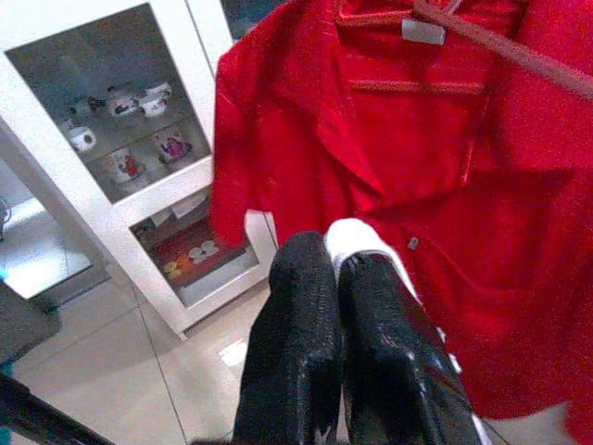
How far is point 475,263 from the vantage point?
0.327 metres

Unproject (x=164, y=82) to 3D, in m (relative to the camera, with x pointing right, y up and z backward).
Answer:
(-0.290, 0.301, -0.800)

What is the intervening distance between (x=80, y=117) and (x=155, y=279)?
40.4 centimetres

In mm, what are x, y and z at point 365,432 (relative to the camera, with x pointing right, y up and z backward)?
(12, -37, -66)

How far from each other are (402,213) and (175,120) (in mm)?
650

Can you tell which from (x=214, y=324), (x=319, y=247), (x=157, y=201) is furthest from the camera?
(x=214, y=324)

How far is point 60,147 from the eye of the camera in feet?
2.247

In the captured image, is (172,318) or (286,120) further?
(172,318)

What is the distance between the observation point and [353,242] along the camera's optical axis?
8.2 centimetres

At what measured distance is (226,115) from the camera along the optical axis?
387mm

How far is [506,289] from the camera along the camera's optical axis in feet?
1.041

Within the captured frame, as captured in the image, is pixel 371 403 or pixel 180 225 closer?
pixel 371 403

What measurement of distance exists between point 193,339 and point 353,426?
1080mm

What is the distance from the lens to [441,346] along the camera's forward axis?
6.4 cm

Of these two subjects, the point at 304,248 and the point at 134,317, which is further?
the point at 134,317

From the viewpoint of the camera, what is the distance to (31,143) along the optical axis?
0.654 meters

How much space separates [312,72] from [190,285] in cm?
91.4

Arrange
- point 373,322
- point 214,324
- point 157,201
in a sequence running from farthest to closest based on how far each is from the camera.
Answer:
point 214,324, point 157,201, point 373,322

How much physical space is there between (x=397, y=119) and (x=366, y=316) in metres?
0.280

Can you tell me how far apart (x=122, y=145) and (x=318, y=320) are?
879 mm

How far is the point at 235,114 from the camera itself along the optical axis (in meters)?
0.386

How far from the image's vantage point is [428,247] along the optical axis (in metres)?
0.354

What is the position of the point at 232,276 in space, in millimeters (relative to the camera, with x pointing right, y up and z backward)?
(-197, -156, -1095)
